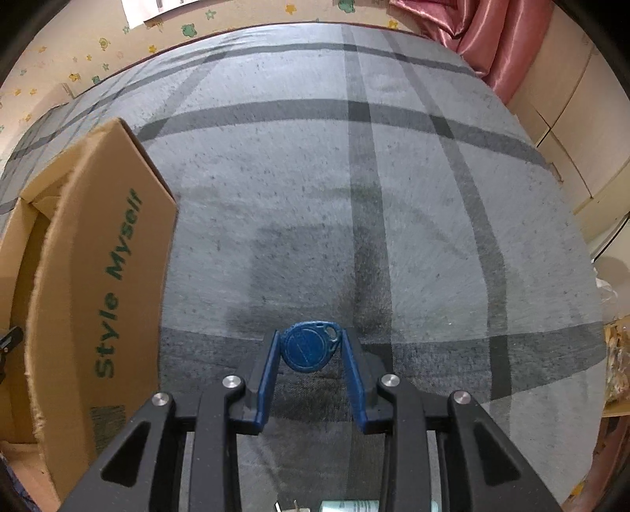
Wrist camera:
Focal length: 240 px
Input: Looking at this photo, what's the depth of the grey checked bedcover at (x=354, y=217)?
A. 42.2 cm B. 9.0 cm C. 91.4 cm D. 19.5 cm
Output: D
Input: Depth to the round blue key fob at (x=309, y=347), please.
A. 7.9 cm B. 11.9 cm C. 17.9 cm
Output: B
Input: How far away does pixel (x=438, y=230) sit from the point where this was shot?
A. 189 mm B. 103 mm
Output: A
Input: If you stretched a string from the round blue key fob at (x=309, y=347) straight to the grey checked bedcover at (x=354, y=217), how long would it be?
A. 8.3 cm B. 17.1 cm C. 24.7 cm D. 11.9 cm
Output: D
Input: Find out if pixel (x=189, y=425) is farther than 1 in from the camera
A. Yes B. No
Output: A
